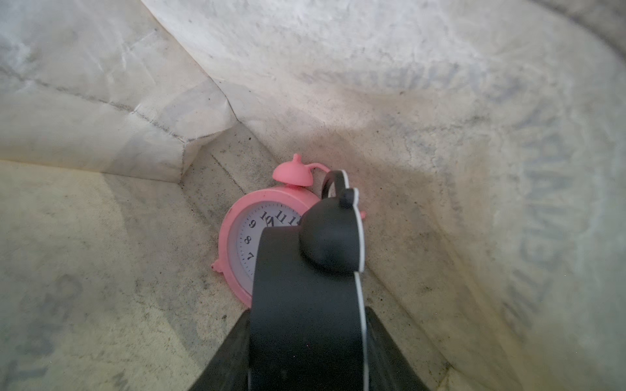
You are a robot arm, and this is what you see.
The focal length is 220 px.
1. If I wanted my jaws lined up with the black alarm clock at column 305, row 287, how far would I slide sideways?
Left by 0.001 m
2. How far up or down in the gripper frame must the TCP shift to be aligned with the black alarm clock at column 305, row 287?
Up by 0.023 m
3. How far back from the lens is the black alarm clock at column 305, row 287?
Approximately 0.080 m
